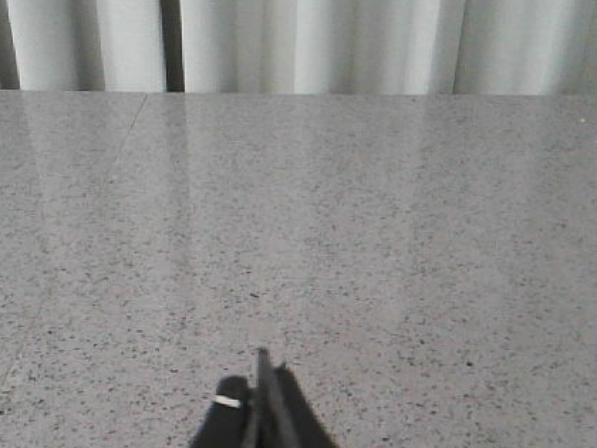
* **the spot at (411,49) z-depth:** 72.4 centimeters
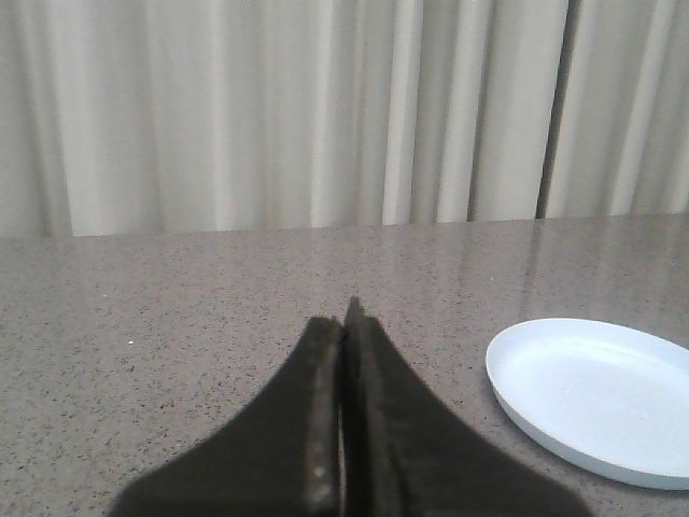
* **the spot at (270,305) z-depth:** 52.9 centimeters
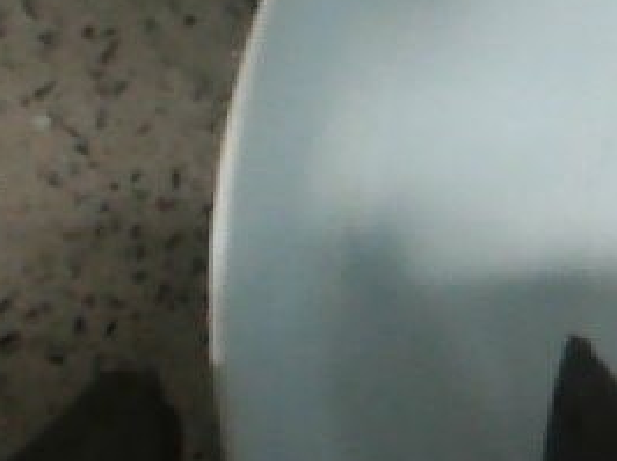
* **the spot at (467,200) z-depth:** 12.7 centimeters
